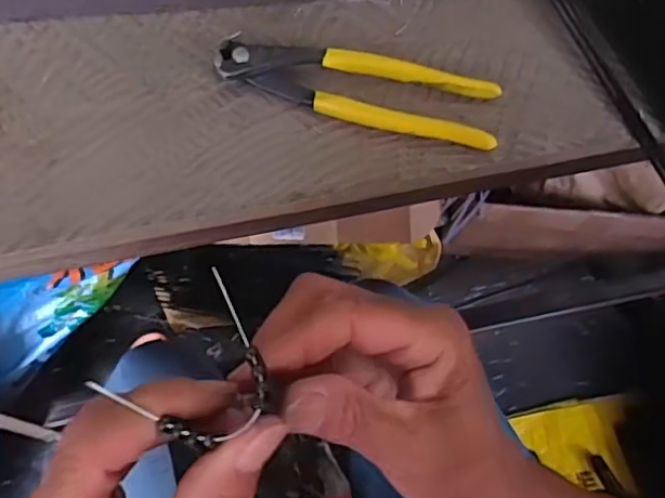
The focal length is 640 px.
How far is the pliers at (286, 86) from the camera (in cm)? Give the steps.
Opposite edges: (215, 70), (496, 137)
True size parallel to the image plane ≈ 17.1 cm
Size in the image = √((496 − 215)² + (137 − 70)²) = 289 px
Distance = focal length × true size / size in the image = 640 × 17.1 / 289 = 37.9 cm
